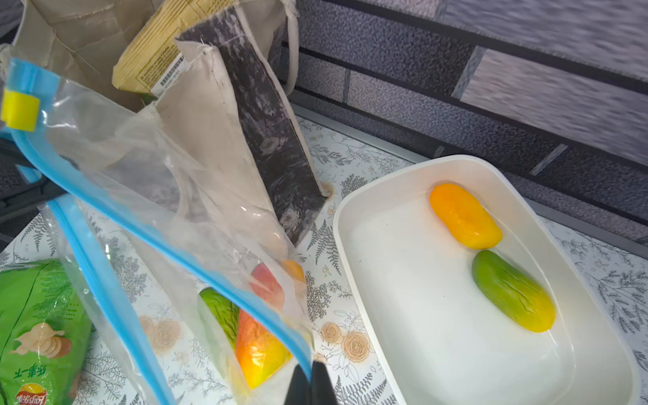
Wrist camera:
Q1. The surface at (x=252, y=174) vs the green-yellow mango seen at (x=513, y=290): is the first one farther from the camera?
A) No B) Yes
A1. A

Q2. Camera-wise, the surface at (x=187, y=124) or the surface at (x=324, y=210), which is closer?
A) the surface at (x=187, y=124) B) the surface at (x=324, y=210)
A2. A

Q3. Could you figure out which of the orange mango seen at (x=464, y=216) and the surface at (x=196, y=5) is farther away?
A) the orange mango seen at (x=464, y=216) B) the surface at (x=196, y=5)
A3. A

Q4. Depth of the surface at (x=33, y=289) from the viewer?
A) 1.133 m B) 2.001 m C) 0.364 m D) 0.642 m
A4. C

Q5. If I'm looking through this camera, how far away is the surface at (x=453, y=133)?
A) 0.815 m B) 0.532 m
A5. B

Q6. What's the range from the camera to the surface at (x=45, y=1)?
A) 0.440 m B) 0.164 m C) 0.269 m
A6. C

